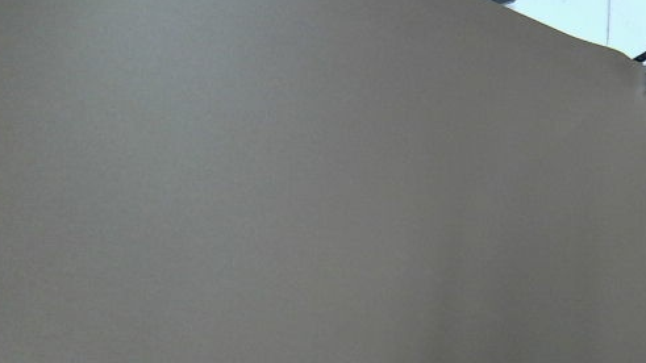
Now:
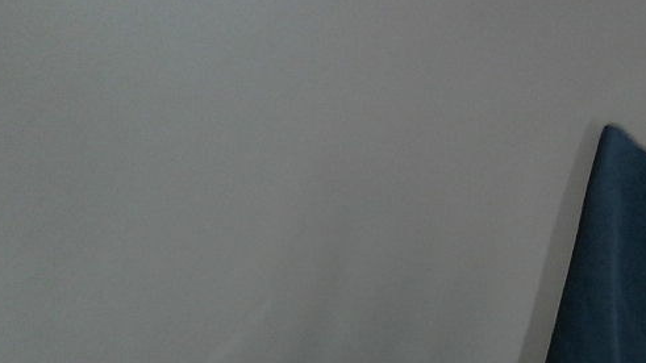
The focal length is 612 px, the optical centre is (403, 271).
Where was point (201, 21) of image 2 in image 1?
[61, 219]
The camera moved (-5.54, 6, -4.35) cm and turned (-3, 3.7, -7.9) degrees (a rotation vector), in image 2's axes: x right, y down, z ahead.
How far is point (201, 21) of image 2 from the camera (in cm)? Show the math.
Match in image 1: (61, 219)
Lens distortion: small
With the camera's turn undone = (61, 219) rotated by (3, -3.7, 7.9) degrees = (18, 132)
Shift in x = 18 - 201 = -183 px
Pixels from centre = 18 - 403 = -385 px
Depth = (focal length * move right - pixels from centre * move ahead) / shift = (612 * (-5.54) - (-385) * (-4.35)) / (-183) = (-3390.48 - 1674.75) / (-183) = -5065.23 / (-183) = 27.7 cm
